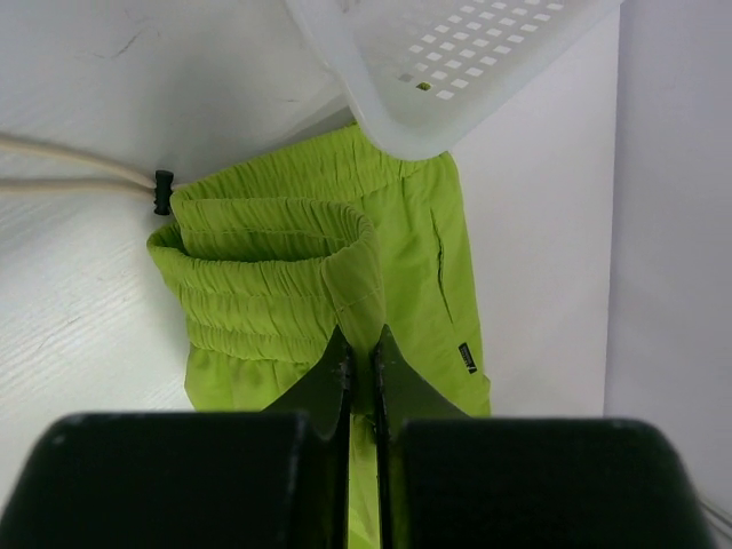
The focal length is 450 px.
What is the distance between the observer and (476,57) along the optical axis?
0.23 metres

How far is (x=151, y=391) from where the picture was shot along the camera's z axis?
0.998 feet

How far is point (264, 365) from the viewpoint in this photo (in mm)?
197

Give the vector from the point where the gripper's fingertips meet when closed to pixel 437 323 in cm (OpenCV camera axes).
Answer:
(6.5, 2.4, 26.8)

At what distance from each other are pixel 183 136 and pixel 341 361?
0.20 metres

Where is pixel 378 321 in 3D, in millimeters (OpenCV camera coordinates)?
(2, 13, 128)

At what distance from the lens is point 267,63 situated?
0.840 feet

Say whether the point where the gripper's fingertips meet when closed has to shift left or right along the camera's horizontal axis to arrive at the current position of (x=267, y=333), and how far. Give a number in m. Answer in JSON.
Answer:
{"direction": "left", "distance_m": 0.042}

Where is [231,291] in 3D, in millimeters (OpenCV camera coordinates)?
(-59, 6, 191)

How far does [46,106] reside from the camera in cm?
20.9

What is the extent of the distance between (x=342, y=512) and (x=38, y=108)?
0.778 feet

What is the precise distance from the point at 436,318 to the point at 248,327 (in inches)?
9.82

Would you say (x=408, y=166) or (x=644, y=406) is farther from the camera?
(x=644, y=406)

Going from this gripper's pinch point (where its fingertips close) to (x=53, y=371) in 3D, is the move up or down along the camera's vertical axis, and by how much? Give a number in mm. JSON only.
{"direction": "down", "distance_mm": 37}

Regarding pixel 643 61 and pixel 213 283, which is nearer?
pixel 213 283

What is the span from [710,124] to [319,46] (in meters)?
0.43

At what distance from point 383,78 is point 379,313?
0.517 ft

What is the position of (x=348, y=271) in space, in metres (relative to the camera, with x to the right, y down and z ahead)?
(-0.006, -0.002, 0.126)

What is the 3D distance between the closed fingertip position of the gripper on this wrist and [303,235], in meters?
0.06

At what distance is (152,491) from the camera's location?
0.03 metres

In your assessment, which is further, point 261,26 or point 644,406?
point 644,406

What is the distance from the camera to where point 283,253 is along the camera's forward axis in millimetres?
196

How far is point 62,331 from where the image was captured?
25.5 cm

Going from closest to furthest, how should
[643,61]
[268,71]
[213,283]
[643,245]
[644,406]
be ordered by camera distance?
[213,283] < [268,71] < [643,61] < [643,245] < [644,406]

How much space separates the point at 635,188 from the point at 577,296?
0.16 metres

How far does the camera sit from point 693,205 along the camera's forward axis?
0.49 metres

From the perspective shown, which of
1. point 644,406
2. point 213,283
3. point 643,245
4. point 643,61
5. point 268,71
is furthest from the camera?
point 644,406
